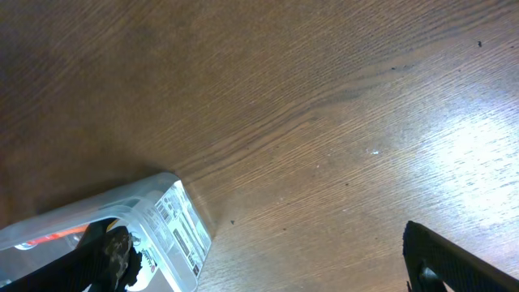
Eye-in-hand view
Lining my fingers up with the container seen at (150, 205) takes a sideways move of 9.9 centimetres left.
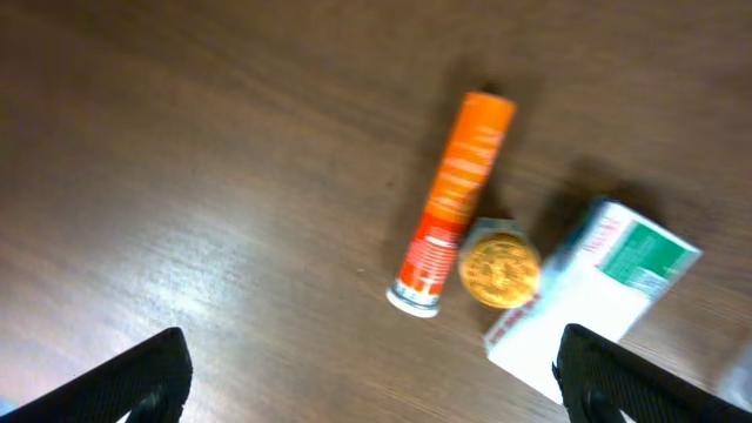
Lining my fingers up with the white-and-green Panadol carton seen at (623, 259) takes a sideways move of 13.5 centimetres right.
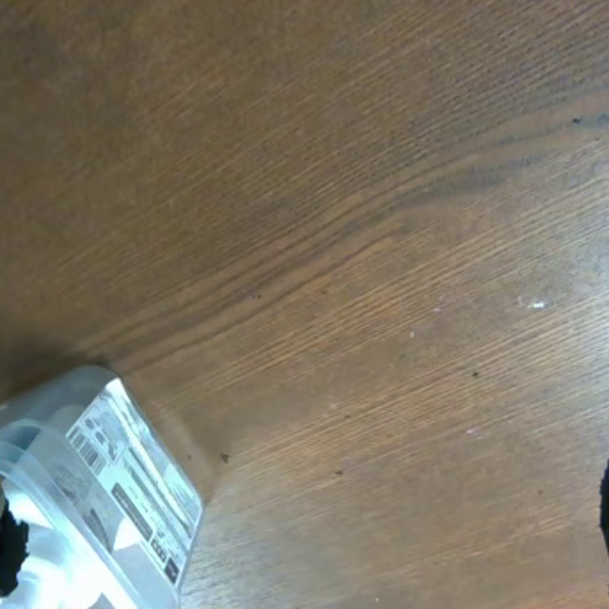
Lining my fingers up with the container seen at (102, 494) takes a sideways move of 7.8 centimetres left.
